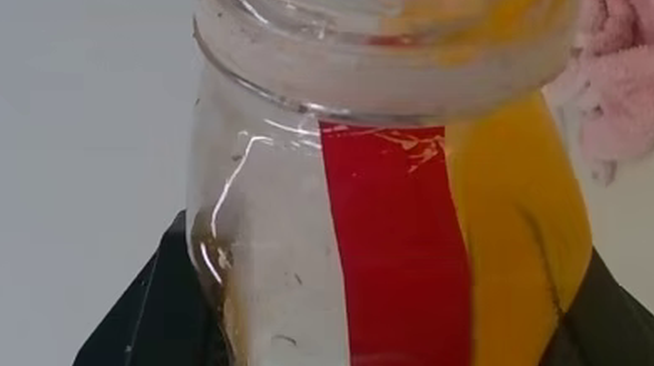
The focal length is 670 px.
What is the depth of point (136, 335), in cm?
6.7
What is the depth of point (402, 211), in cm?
6.6
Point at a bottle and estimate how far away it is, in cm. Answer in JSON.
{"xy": [388, 219], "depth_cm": 6.6}
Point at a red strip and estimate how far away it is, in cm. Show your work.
Pixel: (388, 186)
Edge pixels: (351, 340), (471, 331)
Apparent size = √((471 - 351)² + (340 - 331)²) = 120 px
Actual size ≈ 1.2 cm
Distance from the camera = focal length · actual size / apparent size = 670 · 1.2 / 120 = 6.7 cm
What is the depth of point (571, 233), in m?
0.07
